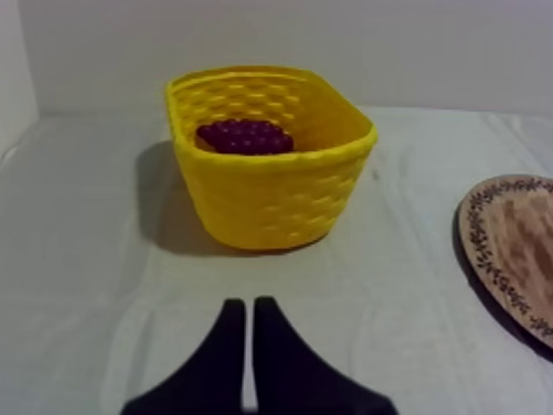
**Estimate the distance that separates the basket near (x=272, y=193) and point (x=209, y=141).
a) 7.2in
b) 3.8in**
a)

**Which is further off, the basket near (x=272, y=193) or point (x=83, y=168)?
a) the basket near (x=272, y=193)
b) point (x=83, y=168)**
b)

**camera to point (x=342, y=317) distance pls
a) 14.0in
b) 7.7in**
a)

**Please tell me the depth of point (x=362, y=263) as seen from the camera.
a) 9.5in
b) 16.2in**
b)

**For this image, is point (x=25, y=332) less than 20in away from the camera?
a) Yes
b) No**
a)

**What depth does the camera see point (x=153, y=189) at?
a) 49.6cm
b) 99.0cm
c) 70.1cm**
a)

